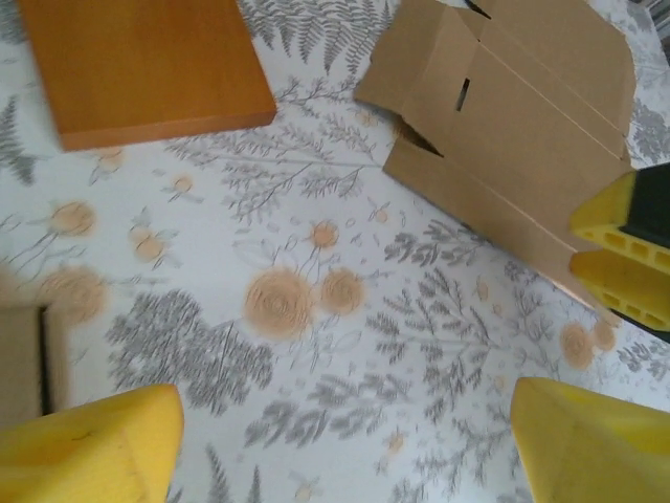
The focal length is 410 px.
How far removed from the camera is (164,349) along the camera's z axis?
20.9cm

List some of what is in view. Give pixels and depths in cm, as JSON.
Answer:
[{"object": "bare flowered table", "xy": [315, 347], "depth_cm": 24.4}, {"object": "box", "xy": [523, 116], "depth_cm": 37.2}]

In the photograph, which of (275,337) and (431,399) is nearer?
(275,337)

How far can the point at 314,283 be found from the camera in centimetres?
25.5

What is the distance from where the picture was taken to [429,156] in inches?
12.30

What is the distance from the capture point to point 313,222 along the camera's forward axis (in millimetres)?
265

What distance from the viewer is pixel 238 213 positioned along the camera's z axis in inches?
9.64

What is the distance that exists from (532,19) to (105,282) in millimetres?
476

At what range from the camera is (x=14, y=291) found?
0.19 meters

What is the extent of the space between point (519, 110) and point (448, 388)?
25.9 centimetres

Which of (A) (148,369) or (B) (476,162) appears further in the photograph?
(B) (476,162)

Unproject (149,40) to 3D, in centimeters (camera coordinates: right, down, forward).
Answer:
(-10.8, -12.1, 23.0)

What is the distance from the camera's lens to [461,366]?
0.938 ft

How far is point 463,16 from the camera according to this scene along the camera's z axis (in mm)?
375

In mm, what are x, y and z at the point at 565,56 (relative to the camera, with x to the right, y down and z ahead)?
(249, -214, 442)

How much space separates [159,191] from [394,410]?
0.630ft

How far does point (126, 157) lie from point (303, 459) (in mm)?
194

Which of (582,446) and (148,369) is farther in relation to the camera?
(148,369)
